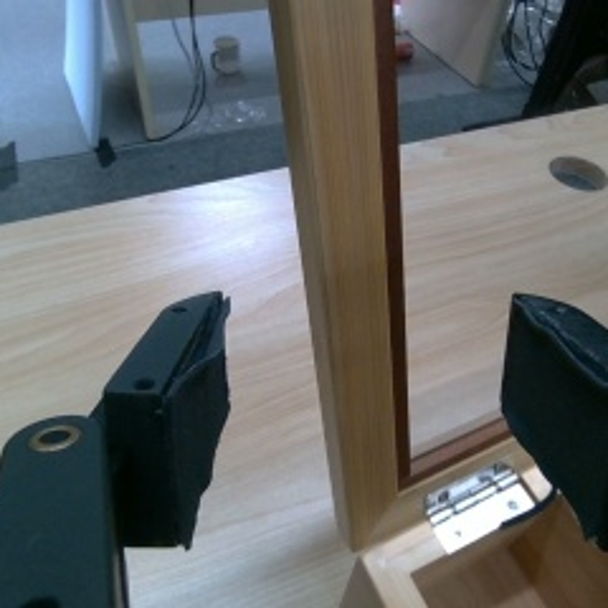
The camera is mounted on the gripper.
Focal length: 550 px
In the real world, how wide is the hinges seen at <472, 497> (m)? Approximately 0.019 m.
